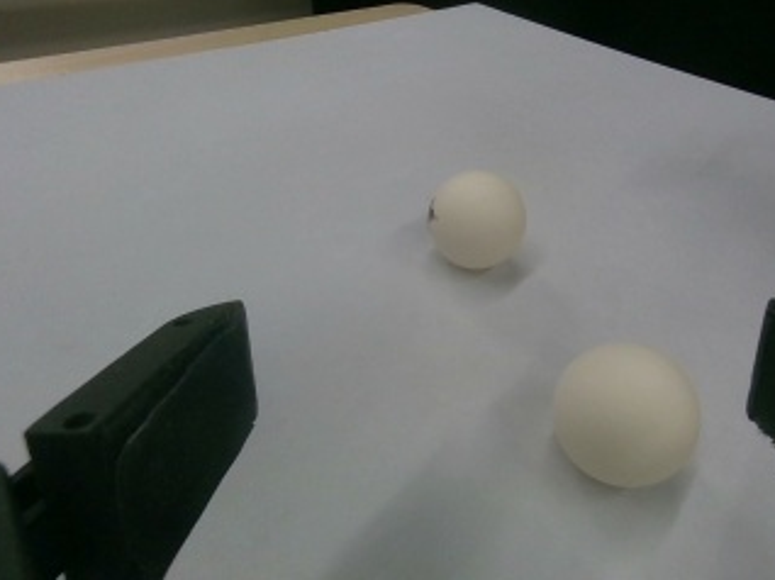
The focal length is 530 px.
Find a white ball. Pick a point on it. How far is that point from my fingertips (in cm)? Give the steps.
Where the fingertips would meet: at (491, 322), depth ≈ 11.4 cm
White ball: at (627, 410), depth ≈ 13.7 cm
Forward = object depth - fingertip depth = 13.7 - 11.4 = 2.3 cm
Right of the fingertips ≈ 3.7 cm
Down from the fingertips ≈ 2.4 cm
Distance = sqrt(forward^2 + right^2 + down^2) = sqrt(2.3^2 + 3.7^2 + 2.4^2) = 5.0 cm
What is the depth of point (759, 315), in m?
0.223
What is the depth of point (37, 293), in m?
0.190
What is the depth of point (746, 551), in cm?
14.5
